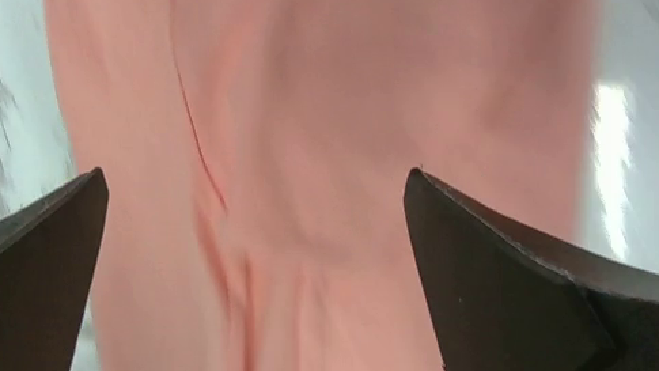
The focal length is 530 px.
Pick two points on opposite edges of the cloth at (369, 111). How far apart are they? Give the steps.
Physical size ~ 23.3 cm
Edge pixels: (63, 111), (586, 111)
Apparent size = 586 - 63 = 523 px
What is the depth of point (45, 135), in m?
0.286
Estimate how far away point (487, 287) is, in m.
0.097
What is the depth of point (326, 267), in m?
0.230
